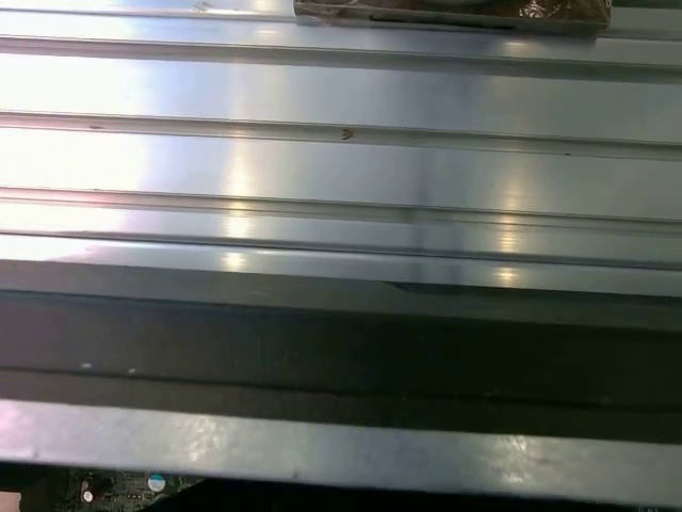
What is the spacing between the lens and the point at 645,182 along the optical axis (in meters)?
0.222

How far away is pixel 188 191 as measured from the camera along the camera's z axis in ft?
0.740

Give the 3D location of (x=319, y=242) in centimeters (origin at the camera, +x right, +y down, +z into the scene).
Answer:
(-1.0, -1.0, 22.5)

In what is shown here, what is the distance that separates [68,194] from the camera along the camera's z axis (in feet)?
0.739

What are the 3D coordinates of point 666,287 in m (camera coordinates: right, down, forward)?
(0.174, 0.014, 0.221)

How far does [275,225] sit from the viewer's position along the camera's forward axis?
226mm

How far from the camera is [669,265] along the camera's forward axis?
0.734 feet

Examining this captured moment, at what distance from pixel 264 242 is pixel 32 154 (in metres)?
0.133

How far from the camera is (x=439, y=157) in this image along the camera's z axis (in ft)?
0.736

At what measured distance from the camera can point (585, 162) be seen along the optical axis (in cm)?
22.3

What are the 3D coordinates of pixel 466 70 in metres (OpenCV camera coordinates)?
(0.067, -0.099, 0.220)

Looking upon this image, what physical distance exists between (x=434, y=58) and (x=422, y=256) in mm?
104

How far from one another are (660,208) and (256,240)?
0.707ft

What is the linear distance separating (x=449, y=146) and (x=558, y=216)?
69 mm

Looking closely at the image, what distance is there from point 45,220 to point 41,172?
2.6cm

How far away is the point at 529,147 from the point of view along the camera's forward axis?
22.2 centimetres

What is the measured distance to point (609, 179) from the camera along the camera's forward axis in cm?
22.2

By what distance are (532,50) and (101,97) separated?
228 millimetres
